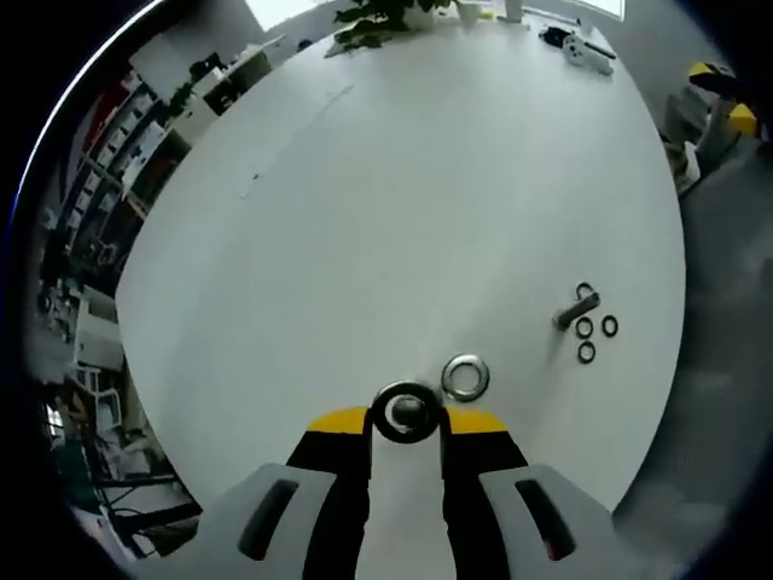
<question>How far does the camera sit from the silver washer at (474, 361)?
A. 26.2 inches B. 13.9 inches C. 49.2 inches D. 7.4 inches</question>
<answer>D</answer>
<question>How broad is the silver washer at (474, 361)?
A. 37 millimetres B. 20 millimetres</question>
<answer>A</answer>
